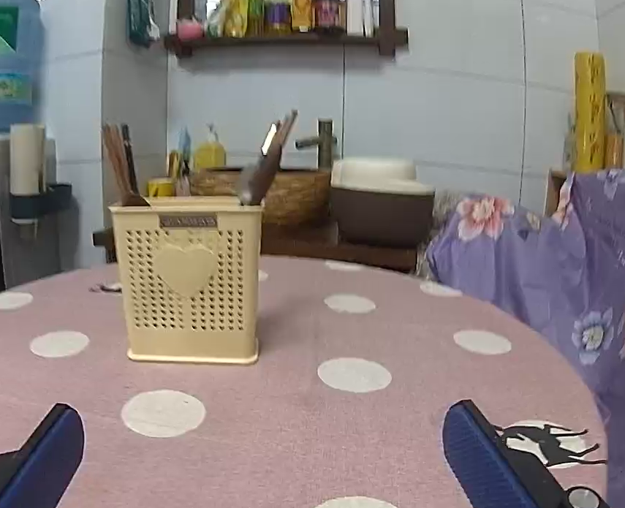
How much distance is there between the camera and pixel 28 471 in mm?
70

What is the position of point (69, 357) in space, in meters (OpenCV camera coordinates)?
(-0.255, 0.108, 0.416)

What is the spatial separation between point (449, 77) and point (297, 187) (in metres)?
0.685

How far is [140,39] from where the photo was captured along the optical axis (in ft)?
3.708

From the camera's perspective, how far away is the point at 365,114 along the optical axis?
54.33 inches

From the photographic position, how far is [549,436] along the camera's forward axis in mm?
320

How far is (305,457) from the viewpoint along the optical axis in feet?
0.986

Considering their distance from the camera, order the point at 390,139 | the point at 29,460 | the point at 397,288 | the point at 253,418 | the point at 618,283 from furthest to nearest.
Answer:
the point at 390,139 → the point at 618,283 → the point at 397,288 → the point at 253,418 → the point at 29,460

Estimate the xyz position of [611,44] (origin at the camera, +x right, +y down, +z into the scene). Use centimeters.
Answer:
(101.1, -69.8, 113.2)

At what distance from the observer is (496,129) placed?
1.338 metres

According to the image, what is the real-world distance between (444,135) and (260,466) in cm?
128.6

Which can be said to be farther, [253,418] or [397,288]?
[397,288]

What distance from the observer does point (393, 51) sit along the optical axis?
1298 mm

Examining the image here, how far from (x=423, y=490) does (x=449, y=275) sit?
0.711 metres

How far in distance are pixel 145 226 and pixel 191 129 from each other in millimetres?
1160

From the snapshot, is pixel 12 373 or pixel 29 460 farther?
pixel 12 373

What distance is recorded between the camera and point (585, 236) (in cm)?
102.5

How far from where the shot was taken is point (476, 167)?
137.7cm

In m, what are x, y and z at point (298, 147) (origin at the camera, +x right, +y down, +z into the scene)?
(-0.037, -0.310, 1.283)

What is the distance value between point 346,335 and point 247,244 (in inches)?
7.20

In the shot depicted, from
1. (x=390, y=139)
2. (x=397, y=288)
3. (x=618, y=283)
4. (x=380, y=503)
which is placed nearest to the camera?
(x=380, y=503)

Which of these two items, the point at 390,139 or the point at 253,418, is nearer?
the point at 253,418

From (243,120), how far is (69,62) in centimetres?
59.6
